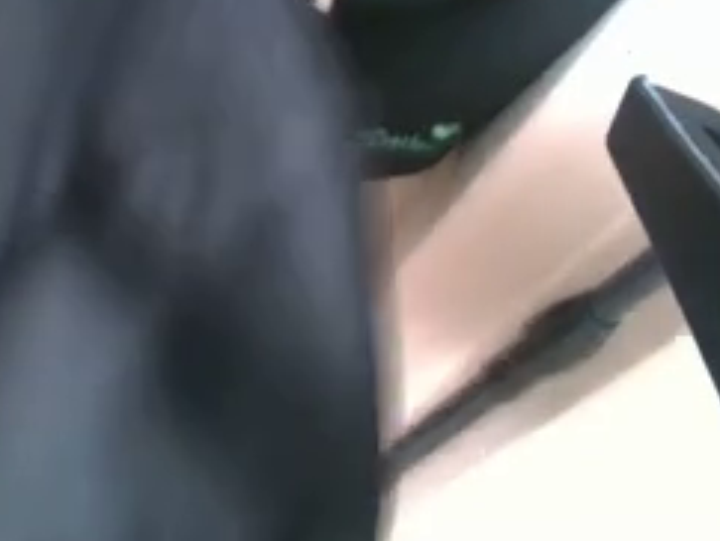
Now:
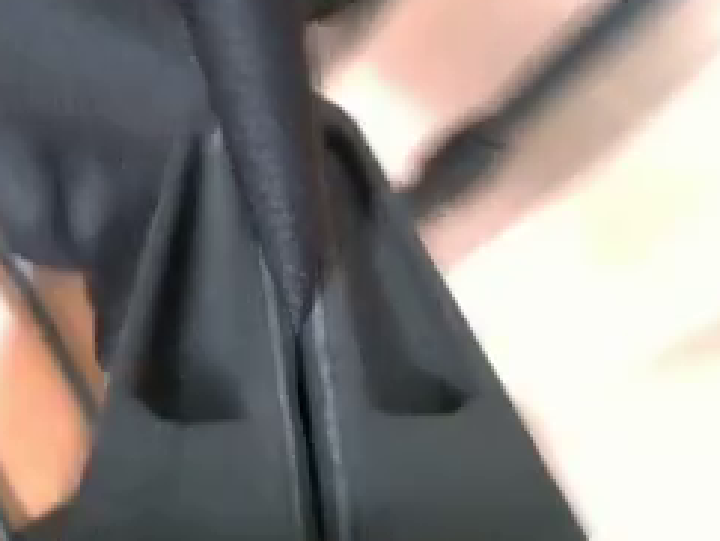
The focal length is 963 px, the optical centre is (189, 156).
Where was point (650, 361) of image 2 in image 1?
out of view
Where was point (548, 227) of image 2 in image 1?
[640, 387]
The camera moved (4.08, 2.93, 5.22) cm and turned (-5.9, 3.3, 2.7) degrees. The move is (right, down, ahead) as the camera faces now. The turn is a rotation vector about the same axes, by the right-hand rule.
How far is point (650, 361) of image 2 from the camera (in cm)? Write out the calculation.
Match in image 1: out of view, so can't triangulate
Estimated depth ≈ 69.6 cm
